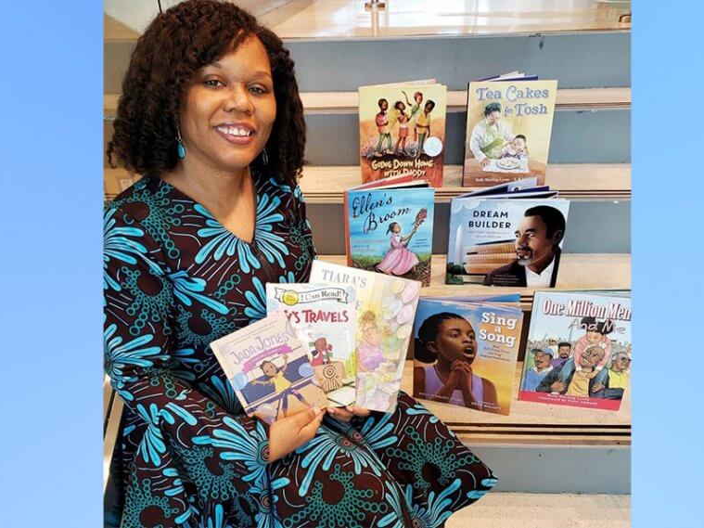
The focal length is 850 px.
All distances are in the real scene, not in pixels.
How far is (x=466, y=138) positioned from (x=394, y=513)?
1210 mm

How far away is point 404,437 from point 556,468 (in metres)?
0.63

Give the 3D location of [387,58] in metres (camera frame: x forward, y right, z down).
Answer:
(2.65, 0.11, -0.64)

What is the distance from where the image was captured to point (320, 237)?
245 centimetres

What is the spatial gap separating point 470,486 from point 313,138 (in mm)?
1285

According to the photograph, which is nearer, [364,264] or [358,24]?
[364,264]

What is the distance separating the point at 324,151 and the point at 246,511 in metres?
1.37

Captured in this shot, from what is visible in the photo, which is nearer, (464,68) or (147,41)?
(147,41)

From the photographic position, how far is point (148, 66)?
149 centimetres

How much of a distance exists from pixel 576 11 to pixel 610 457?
240 cm

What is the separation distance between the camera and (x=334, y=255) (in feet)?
8.09

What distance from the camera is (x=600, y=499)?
2.10 metres

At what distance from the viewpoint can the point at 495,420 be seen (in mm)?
1974

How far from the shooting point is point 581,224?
2.44 meters

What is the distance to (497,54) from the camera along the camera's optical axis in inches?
102

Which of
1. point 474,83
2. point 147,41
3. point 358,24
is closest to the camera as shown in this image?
point 147,41

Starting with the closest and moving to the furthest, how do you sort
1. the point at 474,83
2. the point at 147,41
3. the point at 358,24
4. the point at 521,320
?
the point at 147,41 → the point at 521,320 → the point at 474,83 → the point at 358,24

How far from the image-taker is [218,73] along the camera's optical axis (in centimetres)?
147

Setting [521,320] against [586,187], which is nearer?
[521,320]

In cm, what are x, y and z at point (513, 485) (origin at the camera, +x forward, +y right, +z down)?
(212, 40, 56)

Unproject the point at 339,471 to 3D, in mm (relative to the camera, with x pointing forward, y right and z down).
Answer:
(1455, -22, 356)

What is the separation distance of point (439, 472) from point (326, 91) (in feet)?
4.79

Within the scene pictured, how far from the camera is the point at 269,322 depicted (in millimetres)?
1490
